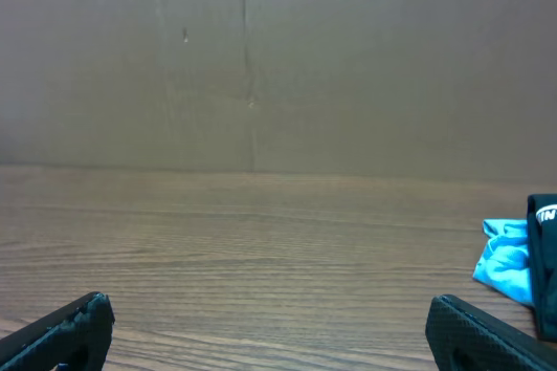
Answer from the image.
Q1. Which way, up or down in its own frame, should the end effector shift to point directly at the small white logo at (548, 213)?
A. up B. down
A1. B

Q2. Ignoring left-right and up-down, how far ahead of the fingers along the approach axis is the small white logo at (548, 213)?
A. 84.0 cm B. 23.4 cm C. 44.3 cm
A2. B

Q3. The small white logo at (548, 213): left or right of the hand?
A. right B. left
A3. A

